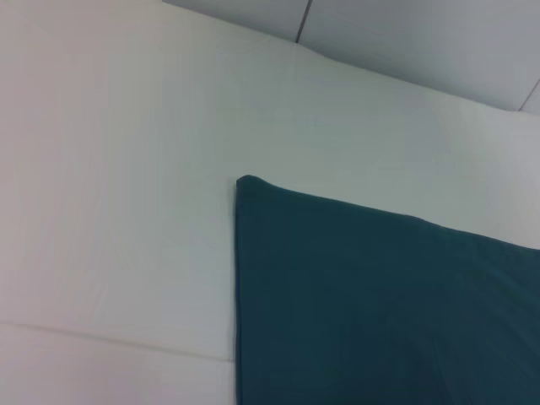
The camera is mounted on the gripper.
Give me the range from the camera to the surface at (379, 13). 746 millimetres
Give me the range from the camera to the surface at (344, 321). 363 millimetres
Give me the range from the camera to the surface at (68, 198). 381 millimetres
Give me the range from the camera to the surface at (364, 46). 774 millimetres
Give me the range from the camera to the surface at (100, 127). 463 millimetres
